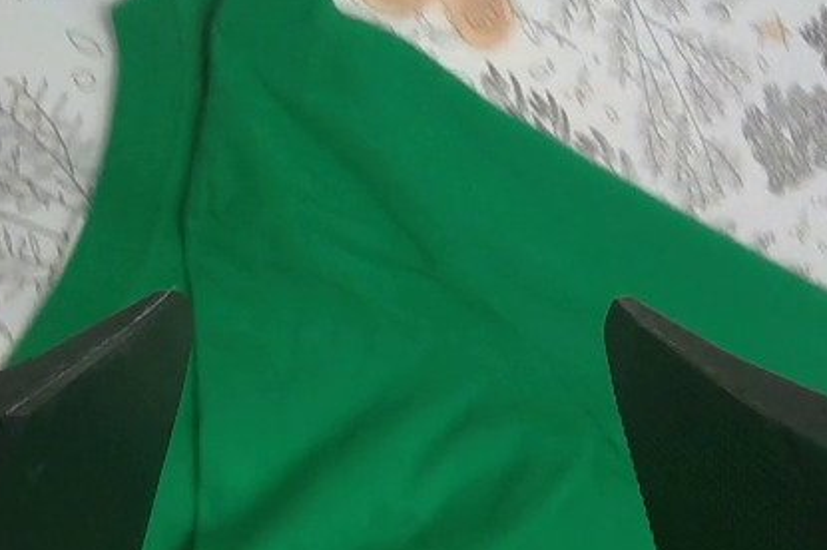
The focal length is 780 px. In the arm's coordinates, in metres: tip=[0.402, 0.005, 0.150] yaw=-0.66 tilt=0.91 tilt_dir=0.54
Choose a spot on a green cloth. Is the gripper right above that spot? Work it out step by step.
Green cloth: pixel (399, 505)
Where the gripper would land: (235, 254)
Offset right in the image ≈ 0.062 m
Offset up in the image ≈ -0.098 m
Image right, in the arm's axes = (cos(yaw), sin(yaw)) = (cos(-0.66), sin(-0.66)) = (0.790, -0.613)
Image up, in the arm's axes = (-sin(yaw), cos(yaw)) = (0.613, 0.790)
Move = offset right × image right + offset up × image up = 0.062 × (0.790, -0.613) + (-0.098) × (0.613, 0.790) = (-0.011, -0.115) m
New position = tip + move = (0.402, 0.005) + (-0.011, -0.115) = (0.391, -0.110) m
Length of the move = √((-0.011)² + (-0.115)²) = 0.116 m
Lined up (within 0.02 m)? 0.116 ≥ 0.02, so no
